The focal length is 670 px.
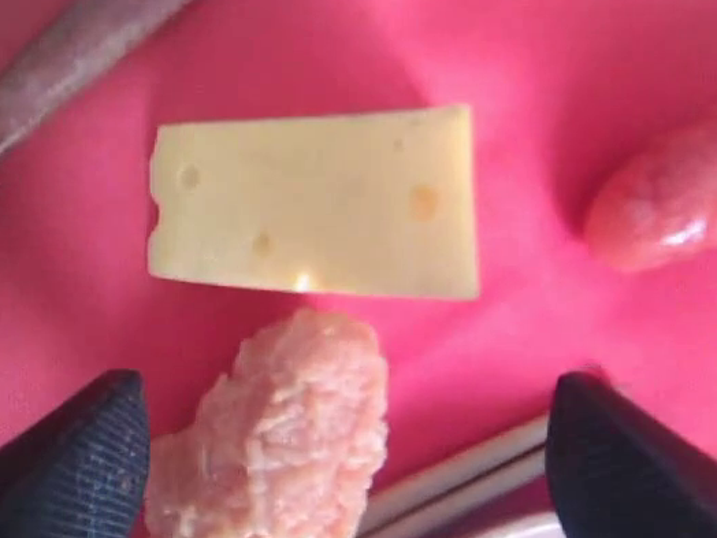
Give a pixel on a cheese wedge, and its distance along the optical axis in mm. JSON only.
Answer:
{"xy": [314, 204], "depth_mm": 120}

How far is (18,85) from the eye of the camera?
0.127m

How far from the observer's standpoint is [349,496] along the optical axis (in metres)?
0.131

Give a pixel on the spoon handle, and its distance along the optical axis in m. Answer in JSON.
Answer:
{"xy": [62, 54], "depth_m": 0.129}

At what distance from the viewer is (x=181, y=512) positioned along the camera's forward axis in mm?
125

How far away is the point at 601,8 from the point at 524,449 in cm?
10.5

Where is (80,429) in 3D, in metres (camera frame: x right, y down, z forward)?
(-0.038, 0.022, 0.093)

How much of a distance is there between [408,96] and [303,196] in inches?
1.82

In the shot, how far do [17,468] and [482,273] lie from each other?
105 mm

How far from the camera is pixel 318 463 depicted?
0.126 m

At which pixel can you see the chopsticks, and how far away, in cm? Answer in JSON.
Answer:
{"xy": [457, 485], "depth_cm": 15.3}

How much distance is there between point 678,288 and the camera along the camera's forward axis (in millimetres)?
166

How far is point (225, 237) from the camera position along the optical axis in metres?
0.131

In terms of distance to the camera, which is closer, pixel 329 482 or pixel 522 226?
pixel 329 482

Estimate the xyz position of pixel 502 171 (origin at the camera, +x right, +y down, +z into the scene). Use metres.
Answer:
(0.034, -0.023, 0.157)

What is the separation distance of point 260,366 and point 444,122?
5.8 centimetres

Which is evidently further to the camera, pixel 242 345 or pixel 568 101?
pixel 568 101

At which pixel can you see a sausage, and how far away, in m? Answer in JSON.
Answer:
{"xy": [690, 197], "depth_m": 0.142}

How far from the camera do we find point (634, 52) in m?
0.163

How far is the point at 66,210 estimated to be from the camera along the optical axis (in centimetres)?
13.9
